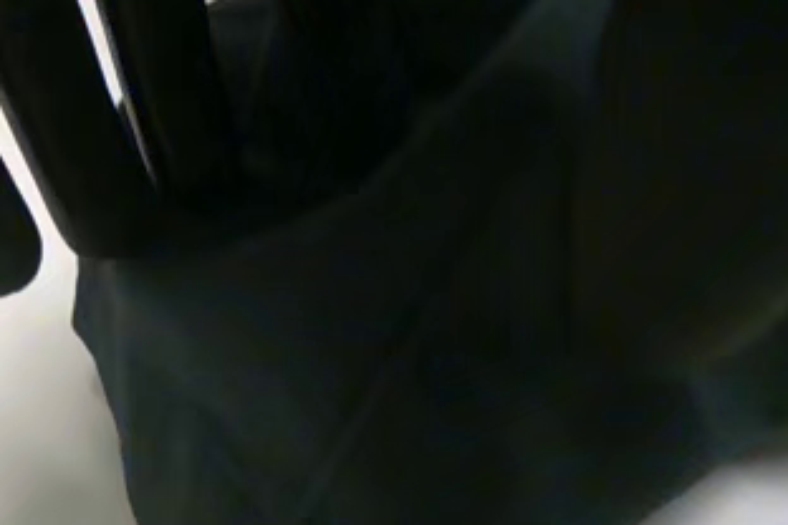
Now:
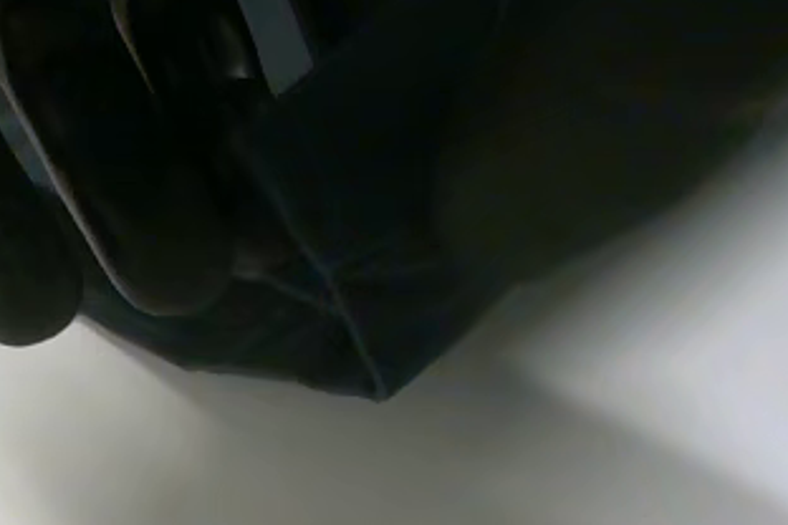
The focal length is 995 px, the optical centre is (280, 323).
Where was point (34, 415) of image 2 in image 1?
[10, 502]
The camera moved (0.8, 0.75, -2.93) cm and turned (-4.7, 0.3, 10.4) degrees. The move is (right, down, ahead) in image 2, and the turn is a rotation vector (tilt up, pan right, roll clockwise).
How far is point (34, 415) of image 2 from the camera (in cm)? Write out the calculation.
Match in image 1: (10, 502)
Lens distortion: small
Without the rotation = (10, 502) rotated by (4.7, -0.3, -10.4) degrees = (37, 465)
Disparity in y = 465 − 415 = 50 px
Pixels from centre = 465 − 323 = 142 px
Depth = (focal length × move down − pixels from centre × move ahead) ÷ disparity = (995 × 0.75 − 142 × (-2.93)) ÷ 50 = (746.25 − (-416.06)) ÷ 50 = 1162.31 ÷ 50 = 23.2 cm
